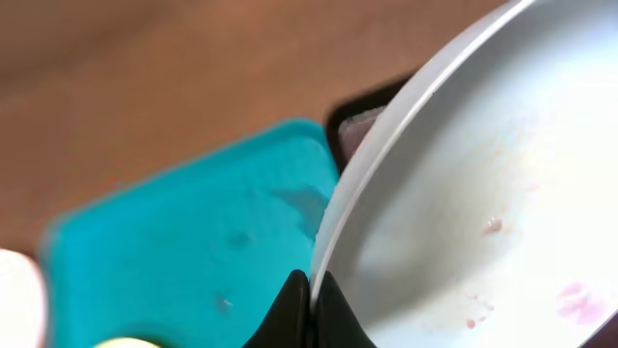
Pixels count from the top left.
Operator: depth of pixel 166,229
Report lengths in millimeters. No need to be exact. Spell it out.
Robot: three hundred seventy-four millimetres
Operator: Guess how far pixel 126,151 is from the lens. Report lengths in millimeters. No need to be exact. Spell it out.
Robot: four hundred nineteen millimetres
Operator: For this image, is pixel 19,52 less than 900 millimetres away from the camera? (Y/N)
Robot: Y
